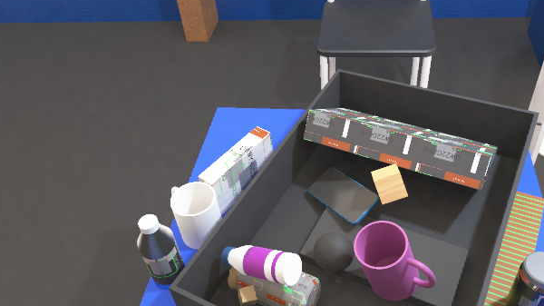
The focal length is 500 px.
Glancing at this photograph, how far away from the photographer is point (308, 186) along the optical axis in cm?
100.3

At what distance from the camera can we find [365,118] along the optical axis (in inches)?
38.63

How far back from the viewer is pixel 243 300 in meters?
0.75

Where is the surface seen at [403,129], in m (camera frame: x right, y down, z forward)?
(0.244, -0.044, 0.930)

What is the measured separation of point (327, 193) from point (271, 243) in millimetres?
141

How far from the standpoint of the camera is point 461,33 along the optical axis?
2.72 metres

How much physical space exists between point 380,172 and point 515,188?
211mm

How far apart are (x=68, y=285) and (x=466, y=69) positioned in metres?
2.02

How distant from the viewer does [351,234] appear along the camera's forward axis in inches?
34.60

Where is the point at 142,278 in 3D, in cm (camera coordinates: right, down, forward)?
(-45.5, 44.1, 176.4)

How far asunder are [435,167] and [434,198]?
12.9cm

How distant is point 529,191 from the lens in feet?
3.10

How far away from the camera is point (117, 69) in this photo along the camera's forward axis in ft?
9.19

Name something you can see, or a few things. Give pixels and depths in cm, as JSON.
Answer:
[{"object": "box", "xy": [238, 167], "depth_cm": 95.8}, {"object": "bottle", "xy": [160, 251], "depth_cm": 79.5}, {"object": "cube", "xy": [389, 183], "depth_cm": 83.6}]

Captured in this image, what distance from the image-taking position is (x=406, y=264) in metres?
0.71
